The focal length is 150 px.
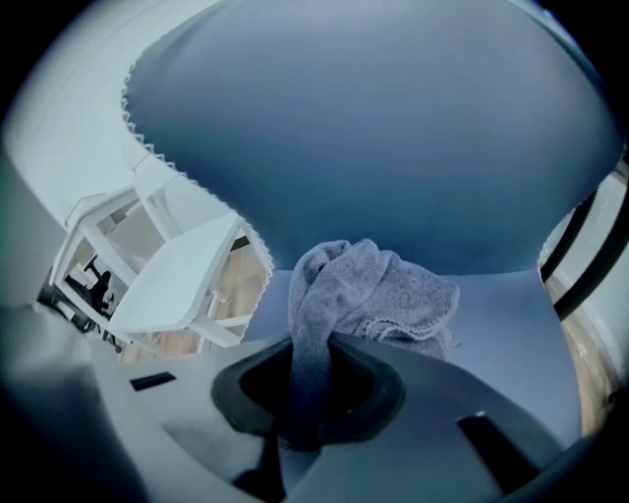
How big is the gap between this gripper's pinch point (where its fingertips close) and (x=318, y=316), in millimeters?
22

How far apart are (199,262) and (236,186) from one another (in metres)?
0.216

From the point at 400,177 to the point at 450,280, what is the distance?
0.113 m

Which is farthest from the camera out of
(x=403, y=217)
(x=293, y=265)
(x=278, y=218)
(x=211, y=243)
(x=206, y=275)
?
(x=211, y=243)

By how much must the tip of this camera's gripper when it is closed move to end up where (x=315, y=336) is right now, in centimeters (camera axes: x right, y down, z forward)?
(0.9, -0.2, -1.9)

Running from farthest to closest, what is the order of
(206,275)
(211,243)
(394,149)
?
(211,243) > (206,275) > (394,149)

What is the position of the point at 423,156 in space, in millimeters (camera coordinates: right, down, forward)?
(66, -60, 68)

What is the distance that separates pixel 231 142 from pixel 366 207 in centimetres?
10.5

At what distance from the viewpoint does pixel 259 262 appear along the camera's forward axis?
888 millimetres

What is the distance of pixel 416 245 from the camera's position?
0.107m

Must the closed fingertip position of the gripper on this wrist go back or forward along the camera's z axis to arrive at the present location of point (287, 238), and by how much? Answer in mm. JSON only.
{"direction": "forward", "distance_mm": 29}

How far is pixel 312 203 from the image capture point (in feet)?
0.347

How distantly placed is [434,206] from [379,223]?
0.041 m

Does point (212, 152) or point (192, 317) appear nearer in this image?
point (212, 152)

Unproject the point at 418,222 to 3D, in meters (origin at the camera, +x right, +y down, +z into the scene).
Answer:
(0.077, -0.025, 0.095)

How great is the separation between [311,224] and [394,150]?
78 millimetres

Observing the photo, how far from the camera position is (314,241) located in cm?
13.0

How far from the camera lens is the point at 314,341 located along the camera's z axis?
0.087m

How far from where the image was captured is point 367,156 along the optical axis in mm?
77

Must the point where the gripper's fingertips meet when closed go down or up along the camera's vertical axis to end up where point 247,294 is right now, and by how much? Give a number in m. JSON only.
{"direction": "down", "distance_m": 0.147}

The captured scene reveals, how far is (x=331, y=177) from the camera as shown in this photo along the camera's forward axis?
0.090m

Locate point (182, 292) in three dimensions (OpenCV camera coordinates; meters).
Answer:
(-0.209, 0.058, 0.189)

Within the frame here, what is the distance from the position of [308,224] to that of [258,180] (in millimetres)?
51

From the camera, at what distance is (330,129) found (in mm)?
71

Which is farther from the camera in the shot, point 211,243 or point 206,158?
point 211,243

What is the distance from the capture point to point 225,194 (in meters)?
0.109
